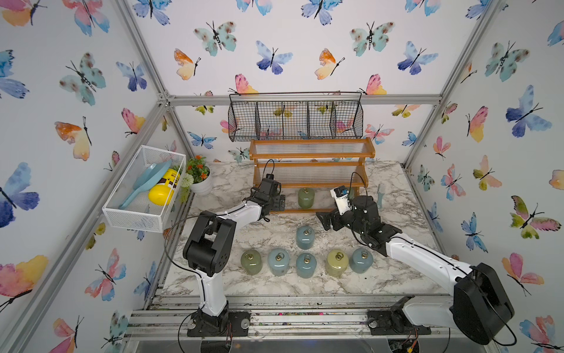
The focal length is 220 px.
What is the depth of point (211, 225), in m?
0.56
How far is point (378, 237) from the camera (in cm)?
60.6
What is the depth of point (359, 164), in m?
1.03
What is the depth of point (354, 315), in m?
0.78
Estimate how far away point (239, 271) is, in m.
0.87
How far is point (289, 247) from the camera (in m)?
0.94
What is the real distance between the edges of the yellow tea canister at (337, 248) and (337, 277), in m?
0.12
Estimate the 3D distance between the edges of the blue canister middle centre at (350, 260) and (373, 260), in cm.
8.6
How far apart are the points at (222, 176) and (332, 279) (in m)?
0.75
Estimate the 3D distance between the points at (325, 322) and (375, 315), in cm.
17.4
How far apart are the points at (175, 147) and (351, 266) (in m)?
0.97
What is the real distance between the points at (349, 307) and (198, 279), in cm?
55.3
